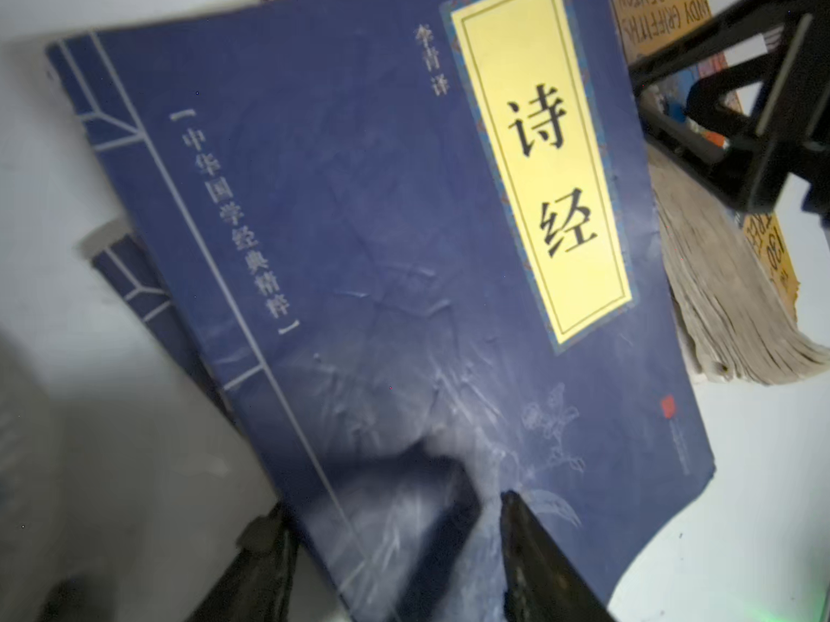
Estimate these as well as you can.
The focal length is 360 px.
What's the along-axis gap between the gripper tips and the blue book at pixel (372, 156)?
43 mm
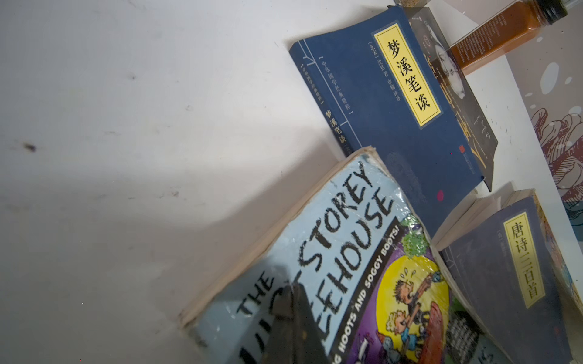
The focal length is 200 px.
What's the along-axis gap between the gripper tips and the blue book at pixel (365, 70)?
137 mm
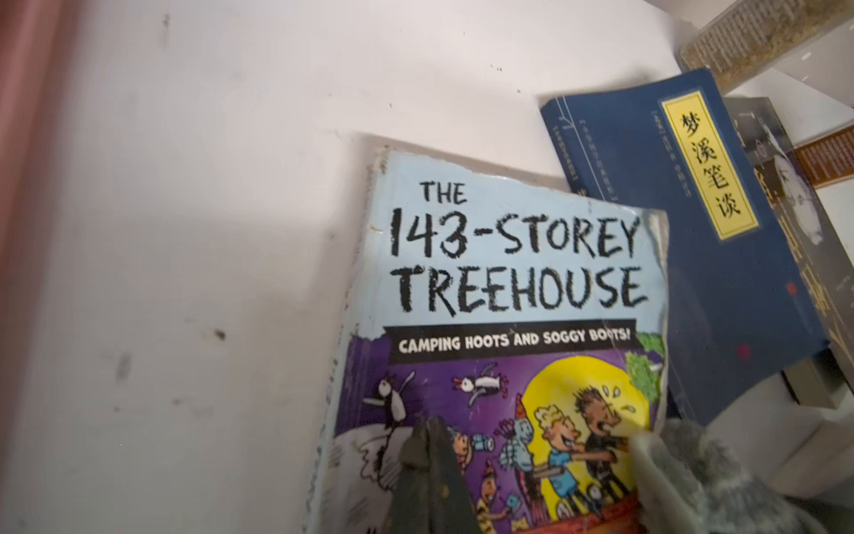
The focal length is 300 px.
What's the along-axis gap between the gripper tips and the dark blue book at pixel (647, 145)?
133 mm
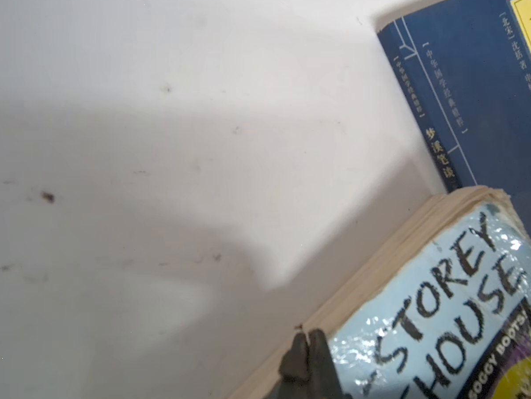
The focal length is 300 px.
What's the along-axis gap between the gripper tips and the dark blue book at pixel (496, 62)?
112 mm
